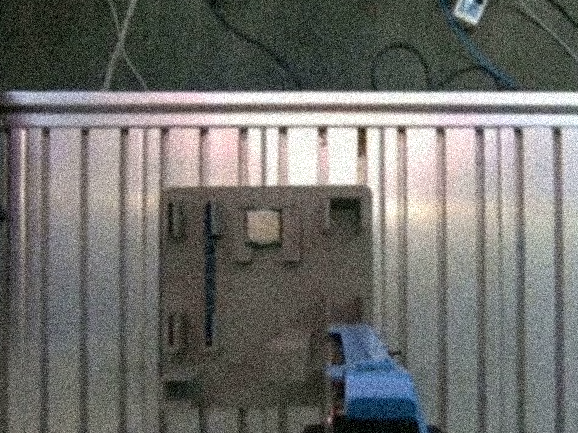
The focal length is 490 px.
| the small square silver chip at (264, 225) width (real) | 0.033 m |
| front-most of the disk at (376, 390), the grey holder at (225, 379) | The disk |
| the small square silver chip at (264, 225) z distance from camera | 0.469 m |
